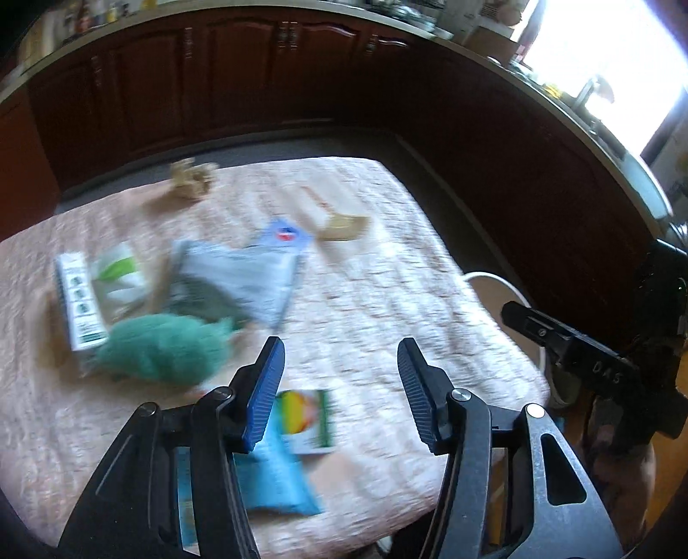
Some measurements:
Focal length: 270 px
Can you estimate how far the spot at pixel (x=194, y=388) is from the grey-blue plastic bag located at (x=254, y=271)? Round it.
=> 12 centimetres
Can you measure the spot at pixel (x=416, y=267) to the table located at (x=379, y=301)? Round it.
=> 8 centimetres
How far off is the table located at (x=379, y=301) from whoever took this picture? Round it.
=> 29 centimetres
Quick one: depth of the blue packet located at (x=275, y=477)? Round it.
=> 13 centimetres
